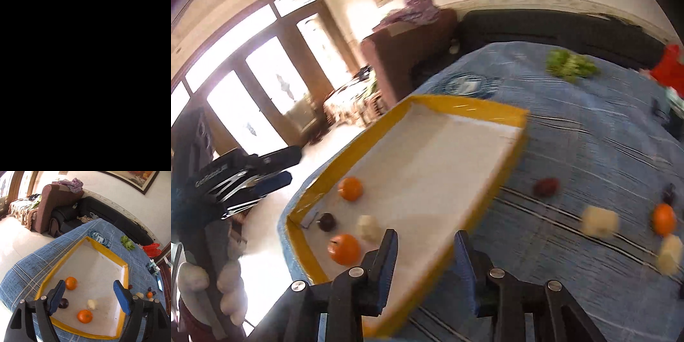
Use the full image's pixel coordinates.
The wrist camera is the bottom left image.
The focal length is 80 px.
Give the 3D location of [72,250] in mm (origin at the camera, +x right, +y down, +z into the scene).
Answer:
(-43, -19, 256)

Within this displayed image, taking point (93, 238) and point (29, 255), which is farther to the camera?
point (93, 238)

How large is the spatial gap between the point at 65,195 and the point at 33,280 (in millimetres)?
1364

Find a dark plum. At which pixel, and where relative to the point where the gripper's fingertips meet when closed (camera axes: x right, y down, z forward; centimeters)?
(64, 303), offset (-5.5, 6.4, 2.4)

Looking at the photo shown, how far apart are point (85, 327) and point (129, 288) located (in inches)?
9.28

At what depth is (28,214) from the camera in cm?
103.9

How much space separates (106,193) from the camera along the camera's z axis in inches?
50.74

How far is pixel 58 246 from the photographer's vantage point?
279 millimetres

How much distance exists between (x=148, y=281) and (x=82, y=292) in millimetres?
462

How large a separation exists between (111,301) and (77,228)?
389 mm

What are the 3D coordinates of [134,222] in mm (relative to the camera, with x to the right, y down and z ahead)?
(1034, -725, 1380)

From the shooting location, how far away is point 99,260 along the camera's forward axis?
327 mm

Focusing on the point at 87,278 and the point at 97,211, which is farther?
the point at 97,211

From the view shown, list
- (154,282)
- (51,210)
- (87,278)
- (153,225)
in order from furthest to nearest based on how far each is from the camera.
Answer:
(153,225) → (51,210) → (154,282) → (87,278)

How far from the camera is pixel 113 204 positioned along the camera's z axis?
1383 mm

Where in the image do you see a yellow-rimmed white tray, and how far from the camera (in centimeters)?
(106, 252), 34.6 centimeters

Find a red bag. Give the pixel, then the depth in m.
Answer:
(151,249), 1.020 m

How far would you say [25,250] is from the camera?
0.999m

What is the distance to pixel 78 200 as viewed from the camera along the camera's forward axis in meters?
1.373

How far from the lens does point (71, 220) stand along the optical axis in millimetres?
1214
